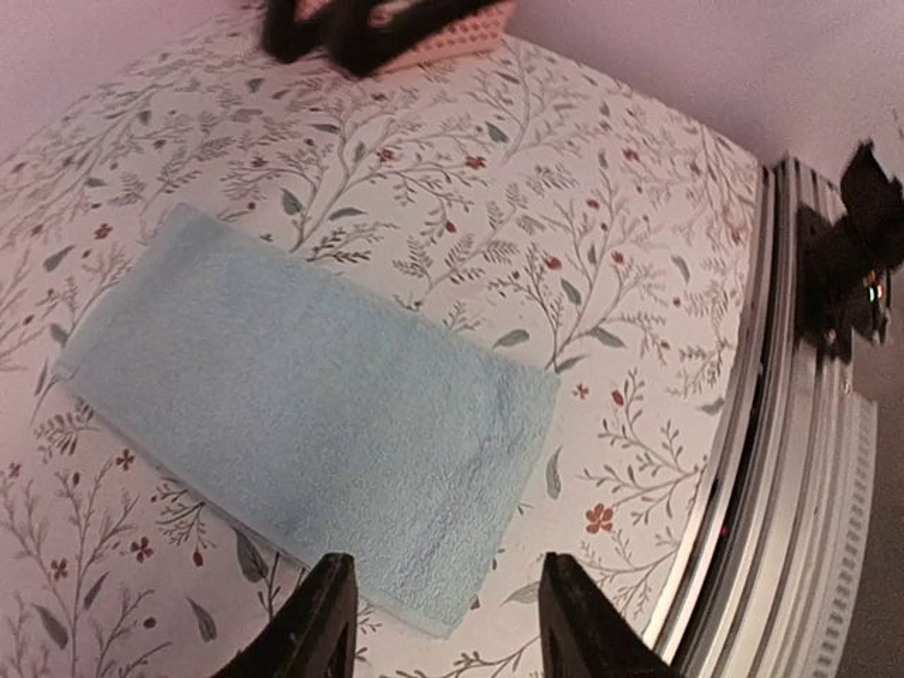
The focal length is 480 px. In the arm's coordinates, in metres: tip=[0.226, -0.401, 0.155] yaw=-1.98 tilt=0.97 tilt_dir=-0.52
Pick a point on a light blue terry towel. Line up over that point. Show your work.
Light blue terry towel: at (341, 424)
Going straight down, the gripper lands at: (403, 578)
Gap right in the image ≈ -0.038 m
Gap up in the image ≈ 0.084 m
Image right, in the arm's axes = (cos(yaw), sin(yaw)) = (cos(-1.98), sin(-1.98)) = (-0.398, -0.917)
Image up, in the arm's axes = (-sin(yaw), cos(yaw)) = (0.917, -0.398)
Move = gap right * image right + gap up * image up = -0.038 * (-0.398, -0.917) + 0.084 * (0.917, -0.398) = (0.092, 0.001) m
New position = tip + move = (0.226, -0.401) + (0.092, 0.001) = (0.318, -0.400) m
Distance to move = sqrt(0.092^2 + 0.001^2) = 0.092 m
Lined up before moving (within 0.02 m)? 0.092 >= 0.02, so no
